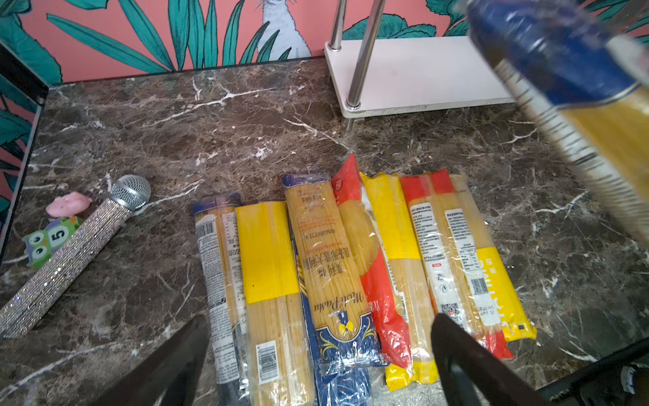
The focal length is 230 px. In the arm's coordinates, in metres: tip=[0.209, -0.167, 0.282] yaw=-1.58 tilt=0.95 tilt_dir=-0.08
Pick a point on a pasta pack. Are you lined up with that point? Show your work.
Pasta pack: at (361, 229)
Spot straight below the gripper: (297, 324)
Error right in the image ~ 0.094 m
Error up in the image ~ 0.121 m
Image right, in the arm's axes = (cos(yaw), sin(yaw)) = (cos(-1.58), sin(-1.58)) = (-0.009, -1.000)
Image up, in the arm's axes = (-sin(yaw), cos(yaw)) = (1.000, -0.009)
Move = error right * image right + error up * image up = 0.094 * (-0.009, -1.000) + 0.121 * (1.000, -0.009) = (0.120, -0.095) m
Target = tip + move = (0.209, -0.167) + (0.120, -0.095) = (0.329, -0.262) m
Distance to move = sqrt(0.120**2 + (-0.095)**2) = 0.153 m
Lined up (within 0.02 m)? 0.153 >= 0.02, so no
